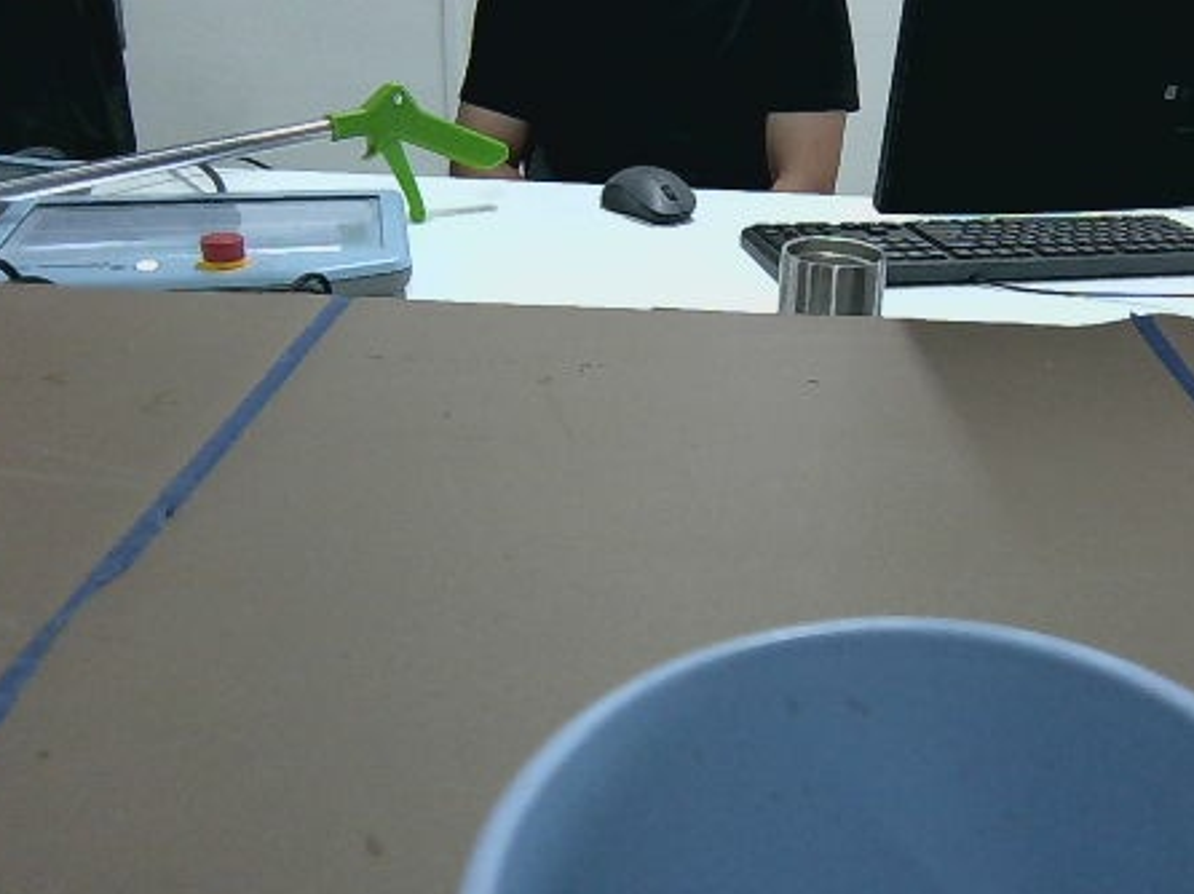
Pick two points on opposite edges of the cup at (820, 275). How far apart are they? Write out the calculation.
Physical span ≈ 5.7 cm
Edge pixels: (777, 275), (884, 275)
Span in the image = 884 − 777 = 107 px
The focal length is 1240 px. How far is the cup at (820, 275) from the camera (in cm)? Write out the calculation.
Depth = focal length × physical span / span in the image = 1240 × 5.7 / 107 = 66.1 cm
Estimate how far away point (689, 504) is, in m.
0.433
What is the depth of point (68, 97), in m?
1.533
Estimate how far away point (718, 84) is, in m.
1.456
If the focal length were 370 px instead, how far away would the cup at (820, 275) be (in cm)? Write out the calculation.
Depth = focal length × physical span / span in the image = 370 × 5.7 / 107 = 19.7 cm
